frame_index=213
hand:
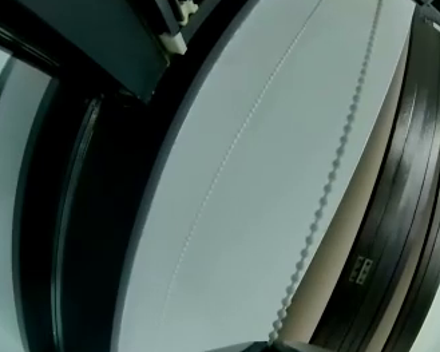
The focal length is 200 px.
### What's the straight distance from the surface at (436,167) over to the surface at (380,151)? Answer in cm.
about 31.6 cm

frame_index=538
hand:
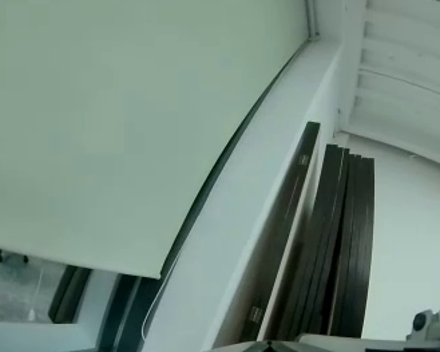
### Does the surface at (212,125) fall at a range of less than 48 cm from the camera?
nope

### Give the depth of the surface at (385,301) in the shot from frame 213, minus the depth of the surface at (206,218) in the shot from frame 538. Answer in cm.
-44.8 cm

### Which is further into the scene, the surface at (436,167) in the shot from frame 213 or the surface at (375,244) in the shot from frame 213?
the surface at (436,167) in the shot from frame 213

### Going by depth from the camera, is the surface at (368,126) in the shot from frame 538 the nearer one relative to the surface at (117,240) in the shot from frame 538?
nope

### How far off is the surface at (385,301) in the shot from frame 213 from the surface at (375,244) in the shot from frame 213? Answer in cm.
about 29.0 cm

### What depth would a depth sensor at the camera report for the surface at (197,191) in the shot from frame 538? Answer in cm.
about 80.9 cm

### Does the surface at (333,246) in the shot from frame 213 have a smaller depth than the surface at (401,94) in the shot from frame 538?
yep

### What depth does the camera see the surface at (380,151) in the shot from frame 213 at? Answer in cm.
about 31.0 cm

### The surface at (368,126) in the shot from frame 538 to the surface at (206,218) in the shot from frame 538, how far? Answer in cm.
about 188.6 cm

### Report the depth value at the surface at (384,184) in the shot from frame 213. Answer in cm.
about 30.3 cm

